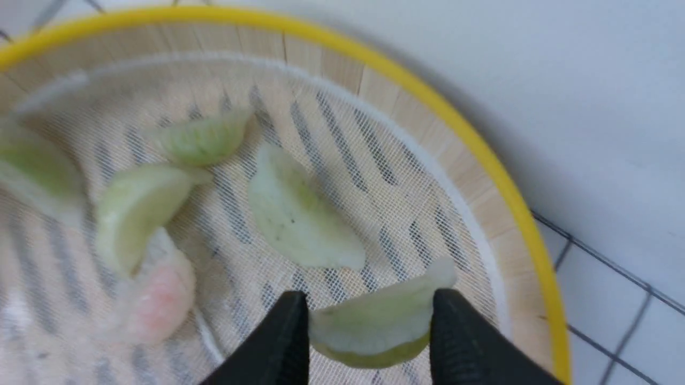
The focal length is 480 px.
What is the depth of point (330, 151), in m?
0.218
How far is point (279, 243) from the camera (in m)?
0.194
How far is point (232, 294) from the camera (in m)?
0.203
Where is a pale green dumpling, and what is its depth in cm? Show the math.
Pixel: (305, 230)
Endpoints: (257, 169), (335, 267)
Size in the image = √((335 - 257)² + (267 - 169)²) = 125 px
True size ≈ 5.0 cm
Distance = focal length × true size / size in the image = 480 × 5.0 / 125 = 19.2 cm
